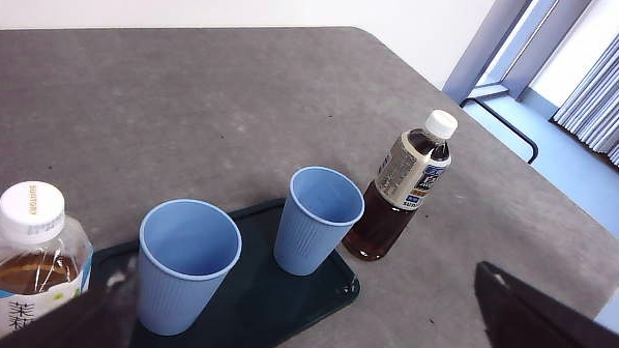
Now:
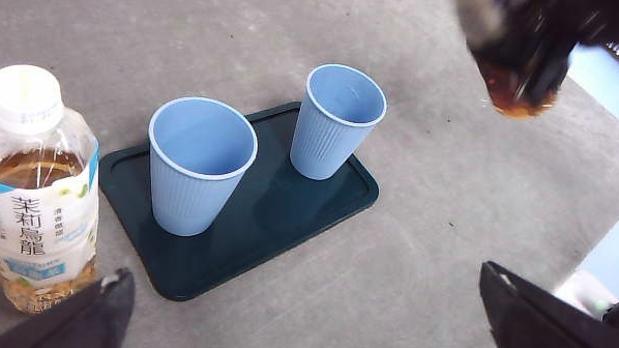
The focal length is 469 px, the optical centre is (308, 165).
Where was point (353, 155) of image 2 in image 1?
[335, 251]
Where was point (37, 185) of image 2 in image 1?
[34, 291]
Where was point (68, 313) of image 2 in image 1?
on the gripper
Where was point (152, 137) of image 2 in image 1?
[142, 238]
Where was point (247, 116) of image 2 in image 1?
[233, 213]
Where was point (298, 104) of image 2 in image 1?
[282, 201]
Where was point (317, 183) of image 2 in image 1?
[299, 280]
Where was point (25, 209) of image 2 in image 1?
[20, 313]
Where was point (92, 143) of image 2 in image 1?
[87, 249]
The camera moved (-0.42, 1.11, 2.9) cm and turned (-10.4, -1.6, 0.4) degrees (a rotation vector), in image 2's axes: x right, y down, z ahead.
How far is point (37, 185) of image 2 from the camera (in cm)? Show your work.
Match in image 1: (34, 291)
Lens distortion: small
With the camera's turn undone = (34, 291) rotated by (10.4, 1.6, -0.4) degrees = (60, 204)
Shift in x = 60 - 37 = 23 px
Pixels from centre = 60 - 308 = -248 px
Depth = (focal length * move right - pixels from centre * move ahead) / shift = (469 * (-0.42) - (-248) * 2.9) / 23 = (-196.98 - (-719.2)) / 23 = 522.22 / 23 = 22.7 cm
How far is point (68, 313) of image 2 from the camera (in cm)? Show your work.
Match in image 1: it moves with the camera, so can't triangulate
Depth by eye: about 9.6 cm
